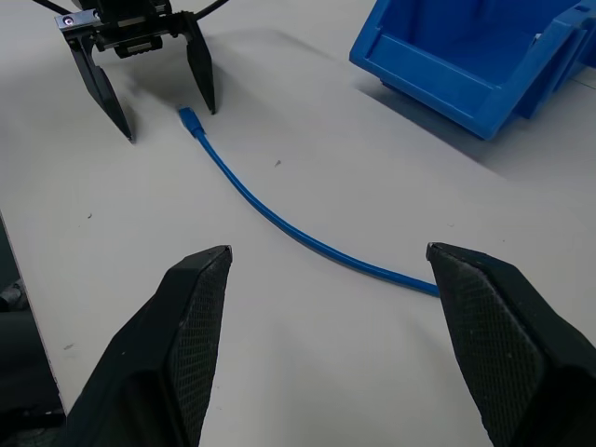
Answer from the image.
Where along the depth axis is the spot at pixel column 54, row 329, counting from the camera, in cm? I'd say 19.5 centimeters.
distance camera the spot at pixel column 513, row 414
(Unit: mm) About 64 millimeters from the camera.
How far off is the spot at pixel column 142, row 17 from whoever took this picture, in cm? 26.8 centimeters or so.
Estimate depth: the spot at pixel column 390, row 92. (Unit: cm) Its depth is about 30.1 centimeters.
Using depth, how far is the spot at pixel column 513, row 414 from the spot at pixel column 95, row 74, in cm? About 30.9 centimeters, straight-line.
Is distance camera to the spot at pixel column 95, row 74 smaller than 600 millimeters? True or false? True
